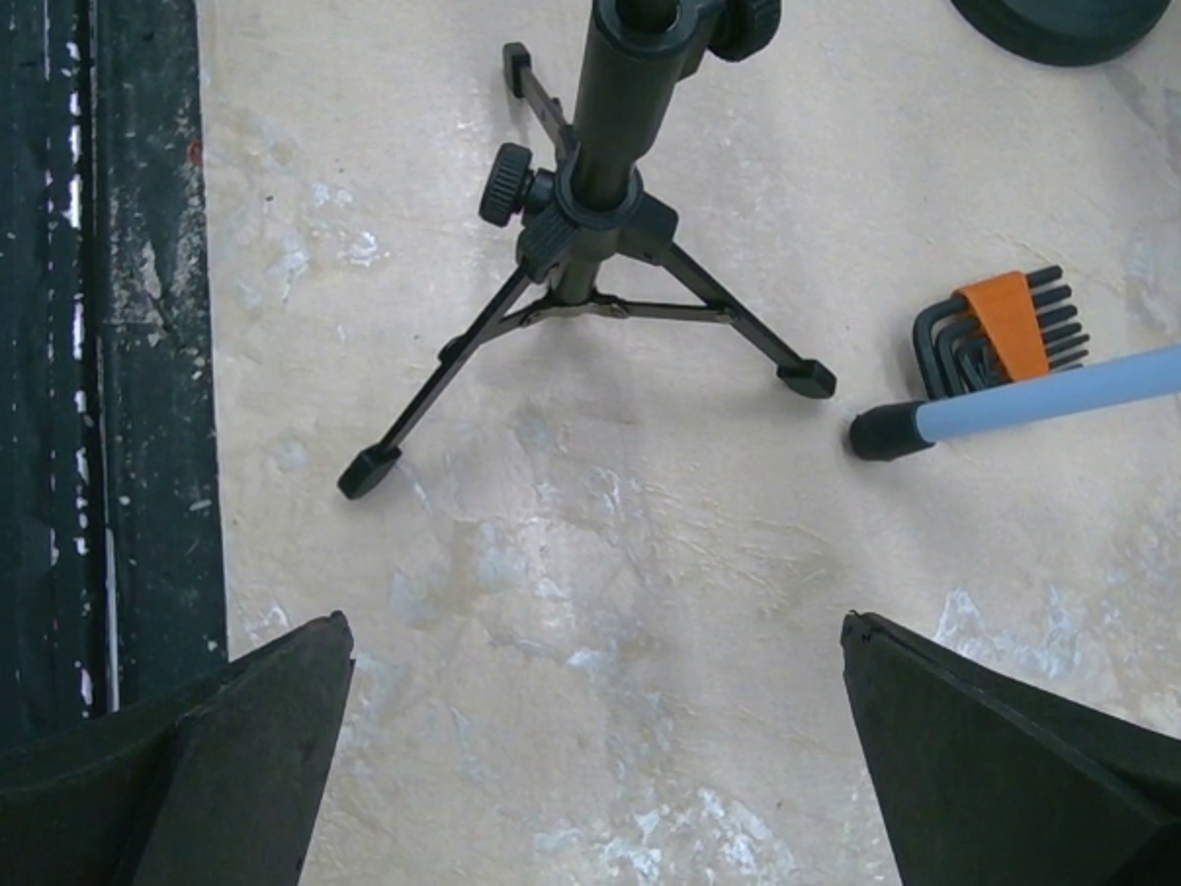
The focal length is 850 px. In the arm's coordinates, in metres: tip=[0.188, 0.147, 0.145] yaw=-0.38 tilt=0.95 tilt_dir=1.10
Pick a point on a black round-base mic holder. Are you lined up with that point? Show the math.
Black round-base mic holder: pixel (1062, 4)
Going straight down, the gripper lands at: (540, 622)
Gap right in the picture ≈ 0.207 m
Gap up in the picture ≈ 0.242 m
Picture right, in the arm's axes = (cos(yaw), sin(yaw)) = (cos(-0.38), sin(-0.38)) = (0.929, -0.371)
Picture up, in the arm's axes = (-sin(yaw), cos(yaw)) = (0.371, 0.929)
Move = gap right * picture right + gap up * picture up = 0.207 * (0.929, -0.371) + 0.242 * (0.371, 0.929) = (0.282, 0.148) m
New position = tip + move = (0.188, 0.147) + (0.282, 0.148) = (0.470, 0.295) m
Length of the move = sqrt(0.282^2 + 0.148^2) = 0.318 m
Lined up (within 0.02 m)? 0.318 >= 0.02, so no
